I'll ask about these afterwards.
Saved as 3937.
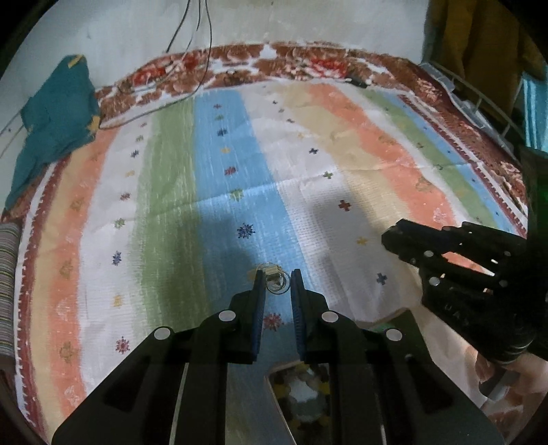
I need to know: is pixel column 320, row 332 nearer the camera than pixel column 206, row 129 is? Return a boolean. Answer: True
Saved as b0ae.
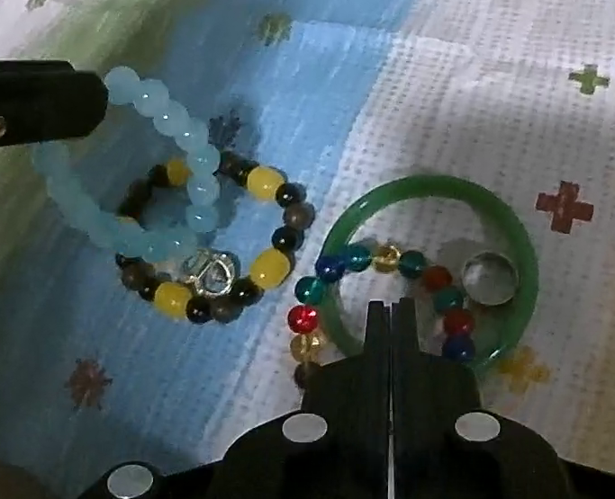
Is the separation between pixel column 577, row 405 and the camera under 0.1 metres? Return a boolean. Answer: False
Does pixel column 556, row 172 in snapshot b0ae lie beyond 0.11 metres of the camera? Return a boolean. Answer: True
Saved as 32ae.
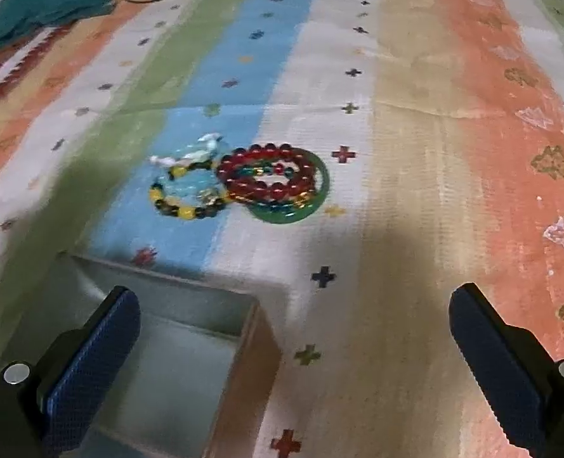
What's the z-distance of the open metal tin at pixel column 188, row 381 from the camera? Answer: Approx. 0.23 metres
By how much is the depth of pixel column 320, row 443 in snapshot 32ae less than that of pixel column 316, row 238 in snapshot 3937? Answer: 0.07 metres
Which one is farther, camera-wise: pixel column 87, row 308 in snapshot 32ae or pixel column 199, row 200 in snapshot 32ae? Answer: Pixel column 199, row 200 in snapshot 32ae
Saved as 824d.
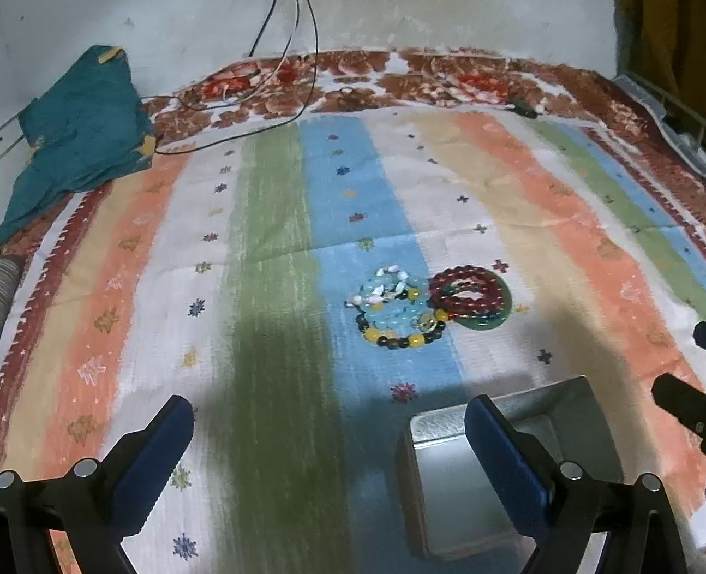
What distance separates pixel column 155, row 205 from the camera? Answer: Approx. 0.46 metres
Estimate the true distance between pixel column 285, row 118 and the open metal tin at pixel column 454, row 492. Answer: Approx. 0.71 metres
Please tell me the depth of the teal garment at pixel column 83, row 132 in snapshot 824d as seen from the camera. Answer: Approx. 0.53 metres
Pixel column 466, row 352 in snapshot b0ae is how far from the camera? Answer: Approx. 0.16 metres
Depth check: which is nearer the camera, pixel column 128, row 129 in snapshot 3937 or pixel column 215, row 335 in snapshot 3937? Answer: Pixel column 215, row 335 in snapshot 3937
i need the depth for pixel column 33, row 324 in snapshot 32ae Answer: Approx. 0.21 metres
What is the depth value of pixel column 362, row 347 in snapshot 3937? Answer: Approx. 0.06 metres
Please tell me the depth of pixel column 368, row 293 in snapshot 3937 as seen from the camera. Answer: Approx. 0.23 metres
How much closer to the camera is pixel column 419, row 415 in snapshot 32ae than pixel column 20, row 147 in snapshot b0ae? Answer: 0.06 metres
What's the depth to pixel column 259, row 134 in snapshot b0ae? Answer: Approx. 0.22 metres
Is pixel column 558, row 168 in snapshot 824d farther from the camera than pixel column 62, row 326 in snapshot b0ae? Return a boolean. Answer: True
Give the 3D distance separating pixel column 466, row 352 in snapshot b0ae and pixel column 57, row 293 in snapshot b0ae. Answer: Approx. 0.16 metres
